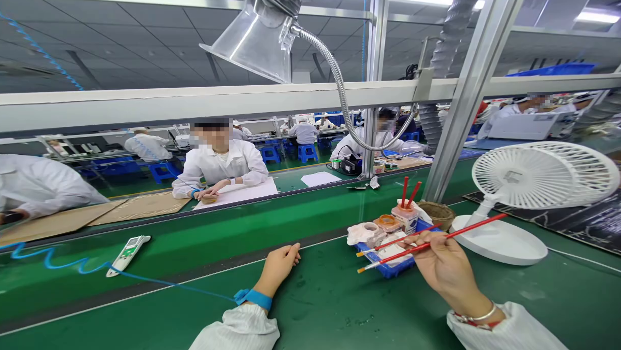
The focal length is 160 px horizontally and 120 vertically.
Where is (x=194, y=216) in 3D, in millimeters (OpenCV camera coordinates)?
(-469, 224, 633)

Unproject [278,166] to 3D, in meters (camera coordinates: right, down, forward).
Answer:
(-0.990, -0.342, 4.849)

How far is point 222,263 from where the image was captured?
0.409 meters

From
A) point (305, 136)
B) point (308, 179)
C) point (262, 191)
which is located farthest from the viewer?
point (305, 136)

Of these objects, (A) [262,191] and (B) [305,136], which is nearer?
(A) [262,191]

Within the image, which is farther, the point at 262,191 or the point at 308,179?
the point at 308,179

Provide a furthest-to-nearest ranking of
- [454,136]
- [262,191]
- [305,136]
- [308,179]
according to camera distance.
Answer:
[305,136] > [308,179] > [262,191] > [454,136]

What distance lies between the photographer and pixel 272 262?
34.5 centimetres

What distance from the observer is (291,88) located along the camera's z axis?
0.268 meters

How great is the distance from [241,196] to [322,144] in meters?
5.495

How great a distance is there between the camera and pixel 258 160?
977mm

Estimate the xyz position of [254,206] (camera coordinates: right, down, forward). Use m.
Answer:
(-0.254, 0.186, 0.711)

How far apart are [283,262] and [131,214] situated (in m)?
0.851

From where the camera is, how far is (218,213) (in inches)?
26.26

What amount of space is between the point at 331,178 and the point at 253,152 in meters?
0.527

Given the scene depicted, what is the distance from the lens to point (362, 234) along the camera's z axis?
37.0 centimetres

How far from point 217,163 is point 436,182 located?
3.546ft

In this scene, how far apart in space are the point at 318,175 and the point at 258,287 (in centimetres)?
74.9

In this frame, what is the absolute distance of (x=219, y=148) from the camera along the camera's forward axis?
92.9cm

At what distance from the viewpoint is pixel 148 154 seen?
3.312 m

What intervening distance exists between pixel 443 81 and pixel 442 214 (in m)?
0.480

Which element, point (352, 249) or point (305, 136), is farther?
point (305, 136)

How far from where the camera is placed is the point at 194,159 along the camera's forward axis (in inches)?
36.12
